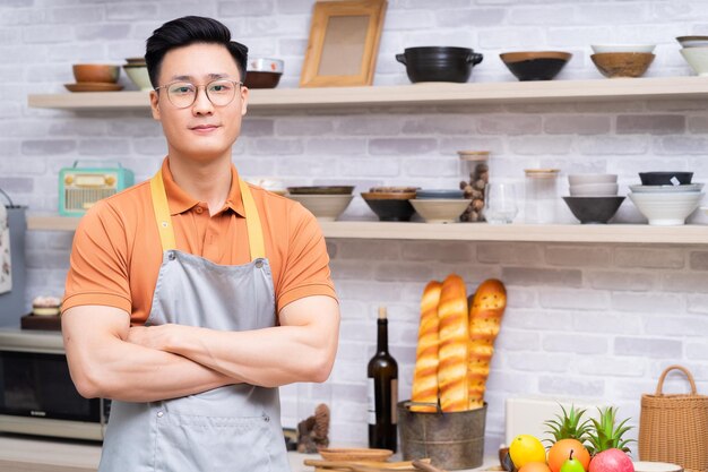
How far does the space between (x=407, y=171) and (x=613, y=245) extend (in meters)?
0.74

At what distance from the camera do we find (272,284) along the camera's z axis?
7.24 ft

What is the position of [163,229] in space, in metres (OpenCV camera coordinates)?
(-0.40, -0.01, 2.15)

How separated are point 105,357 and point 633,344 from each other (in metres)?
1.91

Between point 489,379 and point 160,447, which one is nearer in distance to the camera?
point 160,447

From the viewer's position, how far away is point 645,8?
327 centimetres

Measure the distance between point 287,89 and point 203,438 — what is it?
1619mm

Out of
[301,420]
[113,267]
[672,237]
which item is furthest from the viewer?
[301,420]

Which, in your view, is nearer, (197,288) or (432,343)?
(197,288)

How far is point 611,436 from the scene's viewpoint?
2682 mm

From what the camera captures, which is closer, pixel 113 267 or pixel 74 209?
pixel 113 267

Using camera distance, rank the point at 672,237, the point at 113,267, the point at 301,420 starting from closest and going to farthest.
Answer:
the point at 113,267 → the point at 672,237 → the point at 301,420

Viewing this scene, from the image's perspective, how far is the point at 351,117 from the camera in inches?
143

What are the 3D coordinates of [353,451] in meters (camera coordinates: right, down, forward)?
(0.00, 0.68, 3.27)

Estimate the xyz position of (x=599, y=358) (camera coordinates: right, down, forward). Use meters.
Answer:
(0.81, 0.40, 3.37)

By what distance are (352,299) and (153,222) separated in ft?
5.17

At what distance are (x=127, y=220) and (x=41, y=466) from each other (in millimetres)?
1609

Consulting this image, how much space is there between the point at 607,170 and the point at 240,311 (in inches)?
62.8

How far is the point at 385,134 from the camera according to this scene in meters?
3.59

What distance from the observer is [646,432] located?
10.3ft

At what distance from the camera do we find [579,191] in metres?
3.21

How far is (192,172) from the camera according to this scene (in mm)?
2188

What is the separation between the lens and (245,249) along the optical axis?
2193mm
